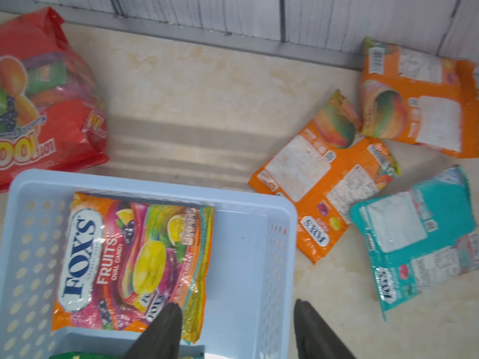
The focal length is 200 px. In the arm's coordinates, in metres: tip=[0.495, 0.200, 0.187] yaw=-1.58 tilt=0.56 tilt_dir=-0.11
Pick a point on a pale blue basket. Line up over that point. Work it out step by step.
Pale blue basket: pixel (249, 278)
Going straight down, the gripper lands at: (232, 247)
Error right in the image ≈ 0.022 m
Error up in the image ≈ -0.037 m
Image right, in the arm's axes = (cos(yaw), sin(yaw)) = (cos(-1.58), sin(-1.58)) = (-0.009, -1.000)
Image up, in the arm's axes = (-sin(yaw), cos(yaw)) = (1.000, -0.009)
Move = error right · image right + error up · image up = 0.022 · (-0.009, -1.000) + (-0.037) · (1.000, -0.009) = (-0.037, -0.022) m
Goal = tip + move = (0.495, 0.200) + (-0.037, -0.022) = (0.458, 0.178) m
Length of the move = √((-0.037)² + (-0.022)²) = 0.043 m
Already lined up (within 0.02 m)? 0.043 ≥ 0.02, so no
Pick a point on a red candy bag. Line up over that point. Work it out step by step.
Red candy bag: pixel (30, 117)
Going straight down, the gripper lands at: (232, 247)
Error right in the image ≈ -0.210 m
Error up in the image ≈ 0.131 m
Image right, in the arm's axes = (cos(yaw), sin(yaw)) = (cos(-1.58), sin(-1.58)) = (-0.009, -1.000)
Image up, in the arm's axes = (-sin(yaw), cos(yaw)) = (1.000, -0.009)
Move = error right · image right + error up · image up = -0.210 · (-0.009, -1.000) + 0.131 · (1.000, -0.009) = (0.133, 0.209) m
Goal = tip + move = (0.495, 0.200) + (0.133, 0.209) = (0.628, 0.409) m
Length of the move = √(0.133² + 0.209²) = 0.248 m
Already lined up (within 0.02 m)? 0.248 ≥ 0.02, so no
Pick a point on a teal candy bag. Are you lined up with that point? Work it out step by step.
Teal candy bag: pixel (417, 225)
Going straight down, the gripper lands at: (232, 247)
Error right in the image ≈ 0.228 m
Error up in the image ≈ 0.028 m
Image right, in the arm's axes = (cos(yaw), sin(yaw)) = (cos(-1.58), sin(-1.58)) = (-0.009, -1.000)
Image up, in the arm's axes = (-sin(yaw), cos(yaw)) = (1.000, -0.009)
Move = error right · image right + error up · image up = 0.228 · (-0.009, -1.000) + 0.028 · (1.000, -0.009) = (0.026, -0.228) m
Goal = tip + move = (0.495, 0.200) + (0.026, -0.228) = (0.521, -0.028) m
Length of the move = √(0.026² + (-0.228)²) = 0.229 m
Lined up (within 0.02 m)? 0.229 ≥ 0.02, so no
